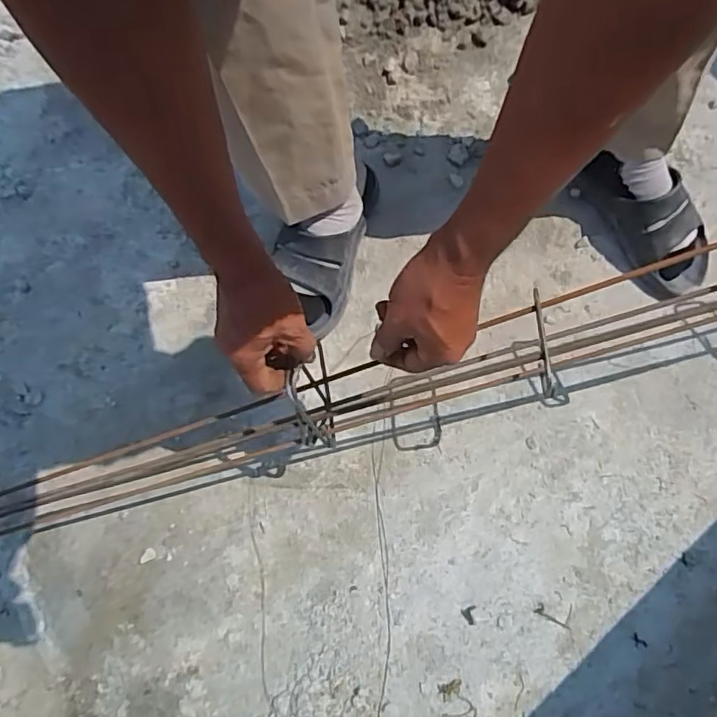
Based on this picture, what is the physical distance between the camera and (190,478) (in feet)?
2.534

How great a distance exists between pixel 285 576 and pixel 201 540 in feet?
0.393

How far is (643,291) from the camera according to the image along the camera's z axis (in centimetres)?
80.7

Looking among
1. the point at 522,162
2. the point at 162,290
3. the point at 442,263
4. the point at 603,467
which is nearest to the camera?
the point at 522,162

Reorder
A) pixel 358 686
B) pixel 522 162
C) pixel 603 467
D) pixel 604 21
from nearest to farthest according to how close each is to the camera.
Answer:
1. pixel 604 21
2. pixel 522 162
3. pixel 358 686
4. pixel 603 467

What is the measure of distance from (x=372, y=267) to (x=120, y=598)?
562 millimetres

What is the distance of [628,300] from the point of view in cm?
79.1

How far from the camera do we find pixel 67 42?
33.6 cm

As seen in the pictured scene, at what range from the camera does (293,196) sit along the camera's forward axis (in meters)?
0.721

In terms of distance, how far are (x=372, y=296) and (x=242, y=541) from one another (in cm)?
38.8

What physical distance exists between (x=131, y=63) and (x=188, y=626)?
613 mm

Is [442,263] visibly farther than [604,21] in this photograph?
Yes

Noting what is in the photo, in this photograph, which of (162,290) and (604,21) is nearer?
(604,21)

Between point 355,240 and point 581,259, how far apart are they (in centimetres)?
34.4

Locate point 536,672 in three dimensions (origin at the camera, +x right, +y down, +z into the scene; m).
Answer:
(0.221, 0.391, 0.632)

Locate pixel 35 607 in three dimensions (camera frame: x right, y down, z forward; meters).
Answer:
(-0.419, 0.331, 0.754)

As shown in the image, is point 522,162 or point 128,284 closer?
point 522,162

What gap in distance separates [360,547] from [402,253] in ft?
1.420

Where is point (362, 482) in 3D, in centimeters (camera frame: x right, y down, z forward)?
(0.8, 17.0, 74.1)

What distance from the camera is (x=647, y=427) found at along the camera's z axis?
73.6 centimetres

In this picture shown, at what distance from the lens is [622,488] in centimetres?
70.5

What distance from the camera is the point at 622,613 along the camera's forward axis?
2.123 feet

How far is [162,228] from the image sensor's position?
90.3cm
